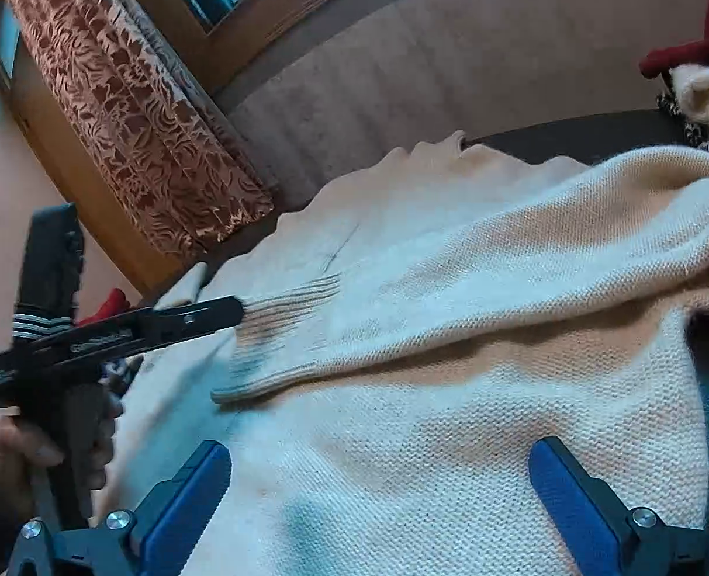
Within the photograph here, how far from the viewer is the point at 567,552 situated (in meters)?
0.06

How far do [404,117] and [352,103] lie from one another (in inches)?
4.16

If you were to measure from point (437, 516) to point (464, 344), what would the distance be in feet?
0.22

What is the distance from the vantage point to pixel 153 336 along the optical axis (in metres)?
0.17

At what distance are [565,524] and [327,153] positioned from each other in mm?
775

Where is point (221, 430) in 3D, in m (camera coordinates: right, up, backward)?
(-0.079, -0.081, -0.188)

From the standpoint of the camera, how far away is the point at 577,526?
0.197 ft

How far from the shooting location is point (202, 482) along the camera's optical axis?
0.08 metres

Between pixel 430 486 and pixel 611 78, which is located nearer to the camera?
pixel 430 486

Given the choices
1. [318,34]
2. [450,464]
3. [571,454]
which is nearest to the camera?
[571,454]

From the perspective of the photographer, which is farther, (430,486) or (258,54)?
(258,54)

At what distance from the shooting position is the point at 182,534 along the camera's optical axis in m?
0.07

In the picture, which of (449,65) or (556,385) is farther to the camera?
(449,65)

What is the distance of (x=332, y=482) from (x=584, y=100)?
2.058 ft

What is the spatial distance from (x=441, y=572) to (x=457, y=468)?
0.117ft

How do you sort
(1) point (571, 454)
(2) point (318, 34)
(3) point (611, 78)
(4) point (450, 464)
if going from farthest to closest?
(2) point (318, 34)
(3) point (611, 78)
(4) point (450, 464)
(1) point (571, 454)

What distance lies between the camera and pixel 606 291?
0.337 feet

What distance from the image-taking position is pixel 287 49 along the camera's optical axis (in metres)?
0.60

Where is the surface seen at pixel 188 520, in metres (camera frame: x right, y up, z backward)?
(-0.045, -0.058, -0.071)

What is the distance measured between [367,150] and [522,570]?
2.398 ft

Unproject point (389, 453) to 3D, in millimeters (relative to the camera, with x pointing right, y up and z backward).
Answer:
(12, -59, -119)

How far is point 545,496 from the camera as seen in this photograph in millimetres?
78

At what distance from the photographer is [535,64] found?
44.3 cm
